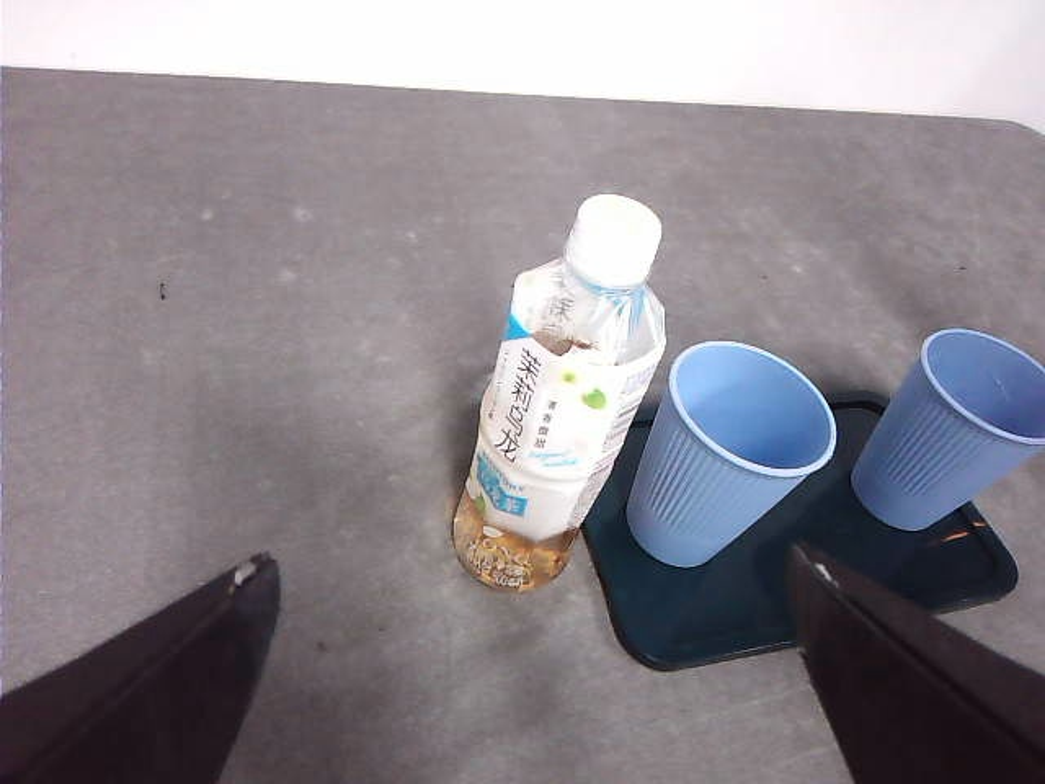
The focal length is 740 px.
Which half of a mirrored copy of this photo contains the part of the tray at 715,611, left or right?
left
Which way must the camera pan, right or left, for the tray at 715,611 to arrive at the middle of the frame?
right
